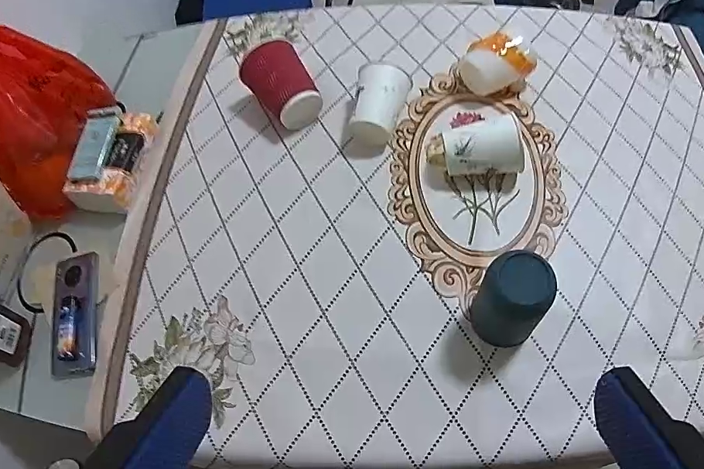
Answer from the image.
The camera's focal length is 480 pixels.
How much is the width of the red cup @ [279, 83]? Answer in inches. 3.0 inches.
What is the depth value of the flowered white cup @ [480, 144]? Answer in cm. 52.2 centimeters.
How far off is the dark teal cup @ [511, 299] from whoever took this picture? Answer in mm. 388 millimeters.
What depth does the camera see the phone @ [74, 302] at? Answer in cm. 48.2 centimeters.
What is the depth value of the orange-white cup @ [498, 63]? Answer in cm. 58.2 centimeters.
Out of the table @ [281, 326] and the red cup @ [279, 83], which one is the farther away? The red cup.
